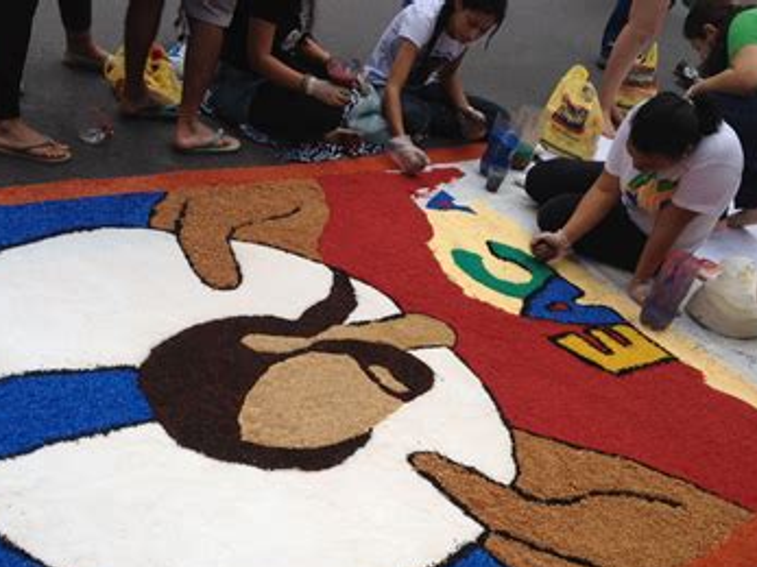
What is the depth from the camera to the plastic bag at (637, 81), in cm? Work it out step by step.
Opposite edges: (656, 41), (618, 108)
Physical span parallel to the image plane ≈ 41.4 cm
Apparent span = sqrt((656 - 618)^2 + (108 - 41)^2) = 77 px
Focal length ≈ 850 px
Distance = focal length * physical span / apparent span = 850 * 41.4 / 77 = 457.0 cm
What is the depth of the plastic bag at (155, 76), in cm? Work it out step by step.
Opposite edges: (104, 75), (181, 75)
Physical span parallel to the image plane ≈ 29.1 cm
Apparent span = 181 - 104 = 77 px
Distance = focal length * physical span / apparent span = 850 * 29.1 / 77 = 321.2 cm
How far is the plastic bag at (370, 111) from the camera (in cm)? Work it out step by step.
Opposite edges: (366, 84), (380, 146)
Physical span parallel to the image plane ≈ 24.5 cm
Apparent span = sqrt((380 - 366)^2 + (146 - 84)^2) = 64 px
Distance = focal length * physical span / apparent span = 850 * 24.5 / 64 = 325.4 cm
